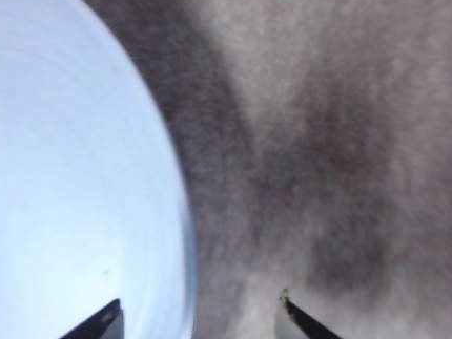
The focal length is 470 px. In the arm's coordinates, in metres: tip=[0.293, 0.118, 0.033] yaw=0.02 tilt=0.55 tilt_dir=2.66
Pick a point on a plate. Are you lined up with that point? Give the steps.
Plate: at (22, 199)
Going straight down, the gripper lands at: (239, 288)
Offset right in the image ≈ -0.082 m
Offset up in the image ≈ 0.027 m
Image right, in the arm's axes = (cos(yaw), sin(yaw)) = (cos(0.02), sin(0.02)) = (1.000, 0.020)
Image up, in the arm's axes = (-sin(yaw), cos(yaw)) = (-0.020, 1.000)
Move = offset right * image right + offset up * image up = -0.082 * (1.000, 0.020) + 0.027 * (-0.020, 1.000) = (-0.083, 0.025) m
Goal = tip + move = (0.293, 0.118) + (-0.083, 0.025) = (0.210, 0.143) m
Distance to move = sqrt((-0.083)^2 + 0.025^2) = 0.087 m
Lined up (within 0.02 m)? 0.087 >= 0.02, so no
